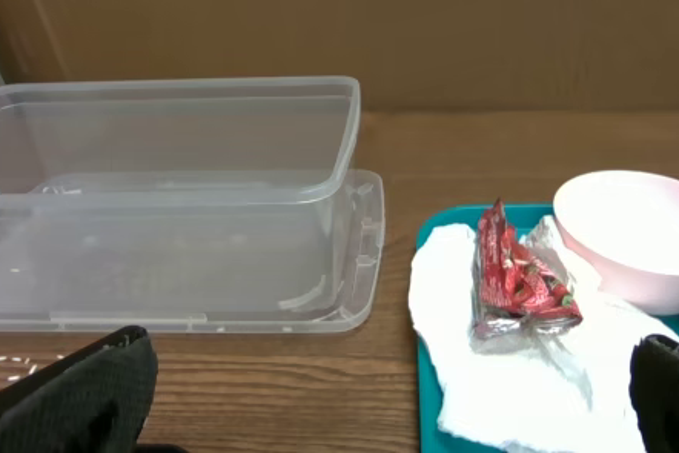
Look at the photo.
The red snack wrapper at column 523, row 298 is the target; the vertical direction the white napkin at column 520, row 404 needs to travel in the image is up.
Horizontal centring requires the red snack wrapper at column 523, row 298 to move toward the left.
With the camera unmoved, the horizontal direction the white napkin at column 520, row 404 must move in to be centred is left.
